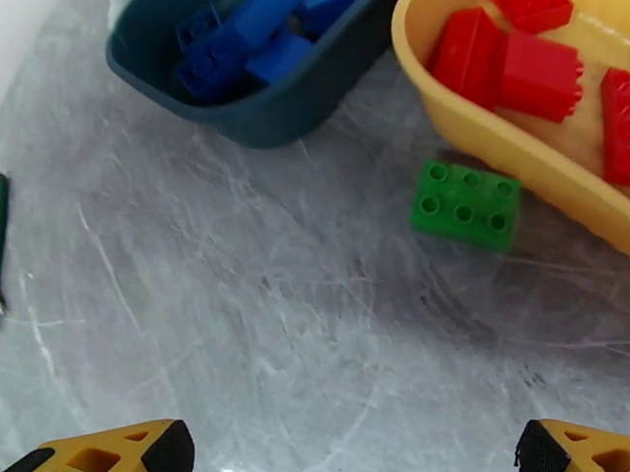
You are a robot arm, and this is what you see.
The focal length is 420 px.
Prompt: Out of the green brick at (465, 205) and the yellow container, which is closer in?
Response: The yellow container

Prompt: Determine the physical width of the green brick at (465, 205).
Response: 3.3 cm

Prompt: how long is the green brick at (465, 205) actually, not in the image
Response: 4.8 cm

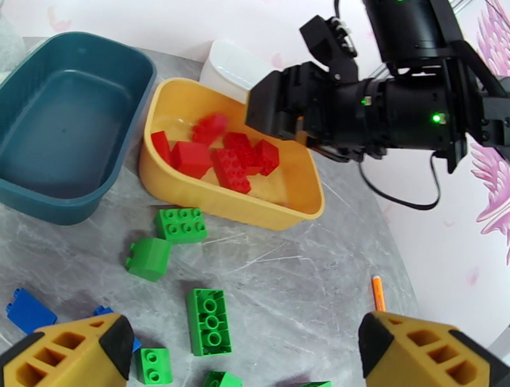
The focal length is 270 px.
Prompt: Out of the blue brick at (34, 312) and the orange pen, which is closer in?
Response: The blue brick

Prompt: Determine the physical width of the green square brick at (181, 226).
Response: 3.5 cm

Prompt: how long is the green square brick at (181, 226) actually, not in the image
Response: 5.0 cm

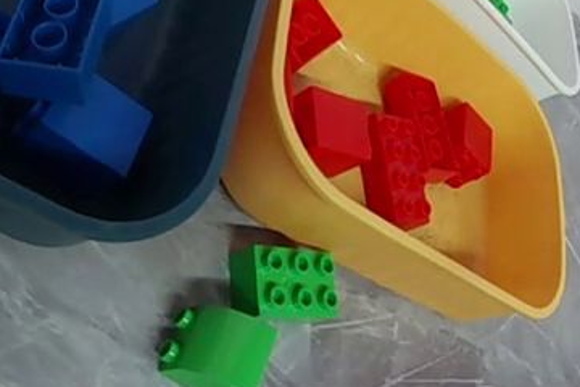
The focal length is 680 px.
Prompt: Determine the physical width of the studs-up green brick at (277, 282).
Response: 3.2 cm

